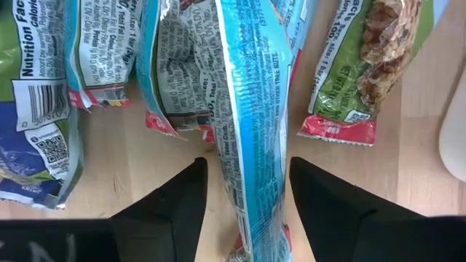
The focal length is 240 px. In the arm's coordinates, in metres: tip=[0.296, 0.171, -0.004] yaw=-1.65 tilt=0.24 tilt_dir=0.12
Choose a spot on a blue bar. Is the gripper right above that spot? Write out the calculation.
Blue bar: pixel (250, 124)
Where the gripper would land: (255, 169)
Gap right in the picture ≈ -0.003 m
Gap up in the picture ≈ 0.025 m
Picture right, in the arm's axes = (cos(yaw), sin(yaw)) = (cos(-1.65), sin(-1.65)) = (-0.079, -0.997)
Picture up, in the arm's axes = (-sin(yaw), cos(yaw)) = (0.997, -0.079)
Move = gap right × picture right + gap up × picture up = -0.003 × (-0.079, -0.997) + 0.025 × (0.997, -0.079) = (0.025, 0.001) m
Goal = tip + move = (0.296, 0.171) + (0.025, 0.001) = (0.321, 0.172) m
Length of the move = √(0.025² + 0.001²) = 0.025 m
Lined up (within 0.02 m)? 0.025 ≥ 0.02, so no
